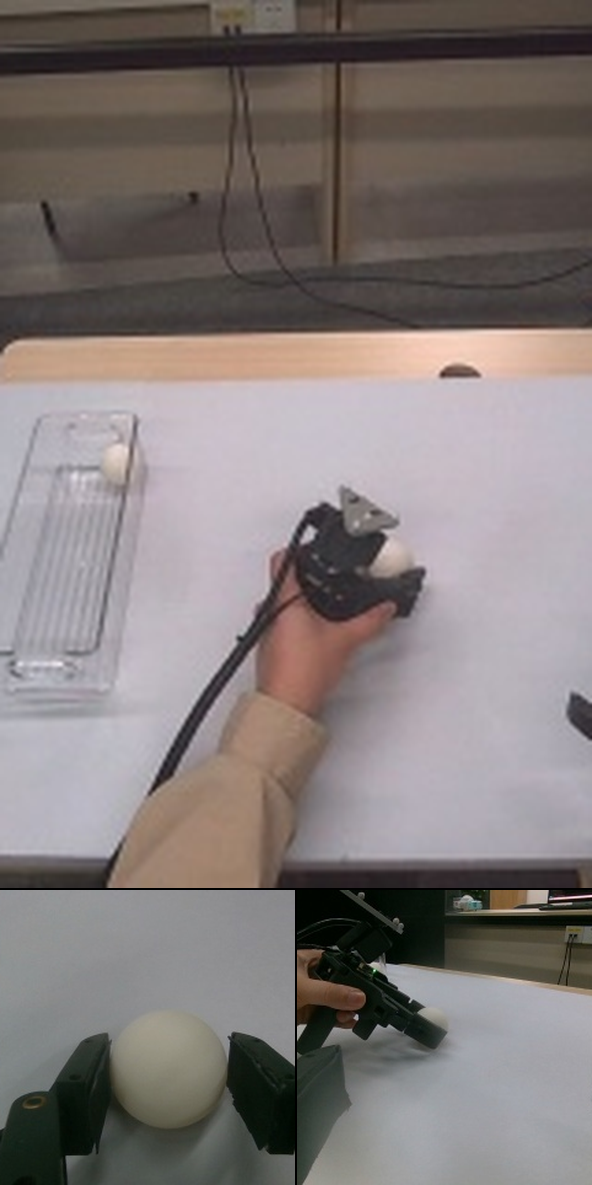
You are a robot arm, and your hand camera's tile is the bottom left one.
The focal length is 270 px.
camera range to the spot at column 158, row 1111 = 8.4cm
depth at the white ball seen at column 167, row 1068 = 7.4cm
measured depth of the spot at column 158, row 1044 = 7.6cm
